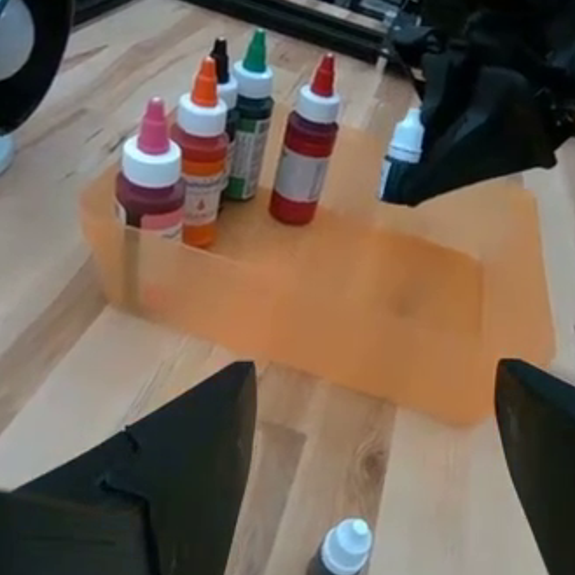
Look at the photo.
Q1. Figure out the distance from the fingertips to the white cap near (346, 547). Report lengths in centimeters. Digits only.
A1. 13.0

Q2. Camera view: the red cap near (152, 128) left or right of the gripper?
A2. left

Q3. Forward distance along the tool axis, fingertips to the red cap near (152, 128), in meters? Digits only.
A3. 0.174

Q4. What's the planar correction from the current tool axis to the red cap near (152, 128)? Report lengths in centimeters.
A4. 9.2 to the left and 3.7 up

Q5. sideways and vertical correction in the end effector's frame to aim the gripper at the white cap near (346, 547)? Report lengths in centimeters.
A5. 0.4 to the left and 10.9 down

